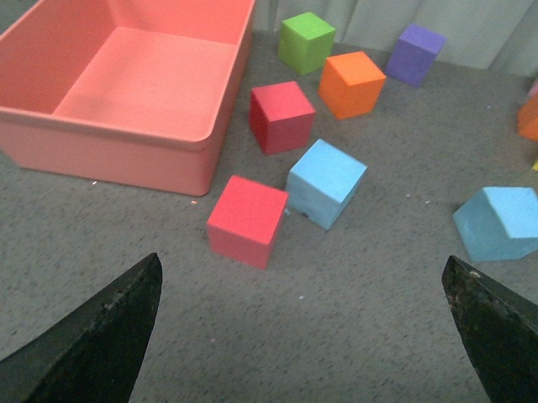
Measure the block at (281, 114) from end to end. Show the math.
True size ≈ 8.1 cm
Opposite edges: (276, 84), (287, 150)
Size in the image = √((287 − 276)² + (150 − 84)²) = 67 px
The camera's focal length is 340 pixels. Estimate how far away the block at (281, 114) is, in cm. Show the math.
Distance from the camera = focal length × true size / size in the image = 340 × 8.1 / 67 = 41.1 cm
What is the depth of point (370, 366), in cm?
29.7
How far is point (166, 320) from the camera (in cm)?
30.3
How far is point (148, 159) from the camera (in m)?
0.327
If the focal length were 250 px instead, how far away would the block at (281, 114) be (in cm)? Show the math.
Distance from the camera = focal length × true size / size in the image = 250 × 8.1 / 67 = 30.2 cm
